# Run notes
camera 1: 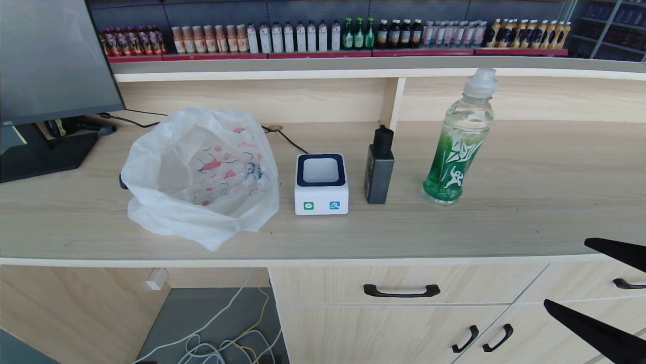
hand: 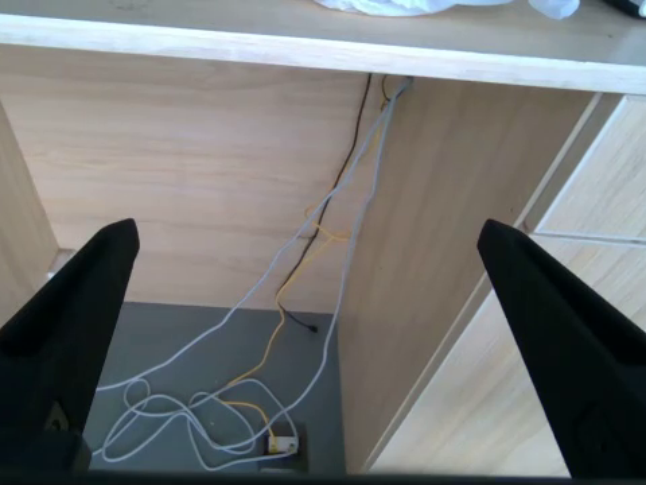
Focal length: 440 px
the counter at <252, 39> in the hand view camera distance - 25.9 cm
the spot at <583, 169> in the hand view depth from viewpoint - 34.6 cm
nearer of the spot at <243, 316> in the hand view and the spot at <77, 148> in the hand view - the spot at <77, 148> in the hand view
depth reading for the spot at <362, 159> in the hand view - 91.6 cm
